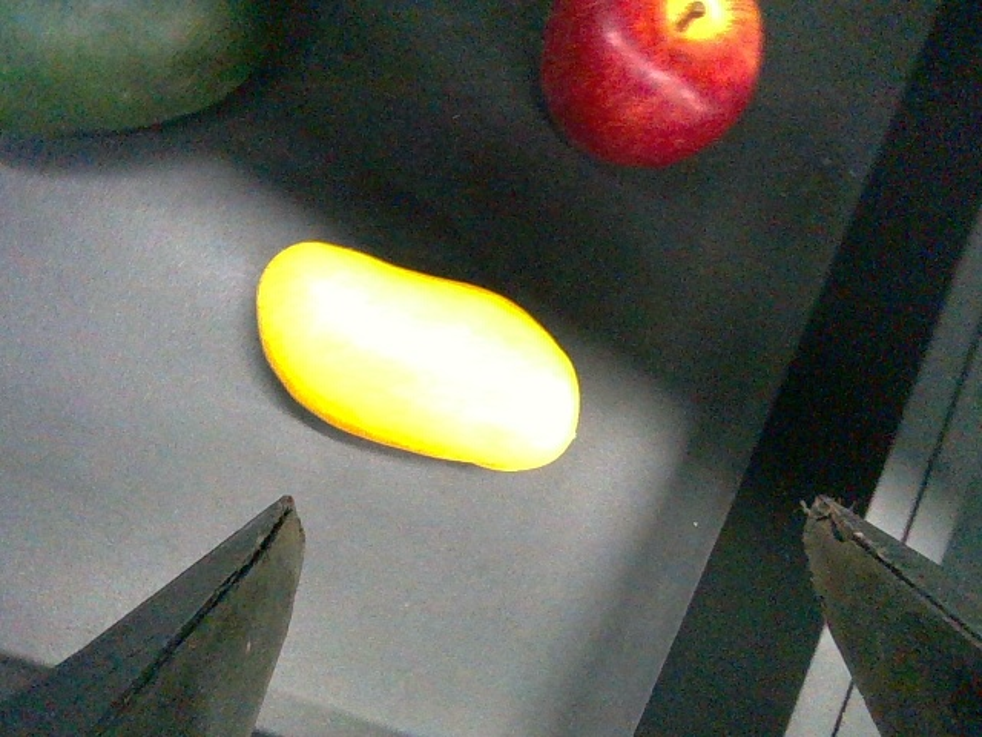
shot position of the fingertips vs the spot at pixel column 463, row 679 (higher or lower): higher
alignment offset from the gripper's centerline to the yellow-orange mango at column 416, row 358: 3.2cm to the left / 2.2cm down
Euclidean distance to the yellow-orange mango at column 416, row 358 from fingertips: 10.2cm
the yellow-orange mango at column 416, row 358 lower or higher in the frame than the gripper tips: higher
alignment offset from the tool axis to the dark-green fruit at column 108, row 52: 11.7cm to the left / 6.3cm up
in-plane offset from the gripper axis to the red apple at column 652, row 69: 4.7cm to the right / 5.6cm up
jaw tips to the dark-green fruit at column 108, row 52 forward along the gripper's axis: 11.8cm
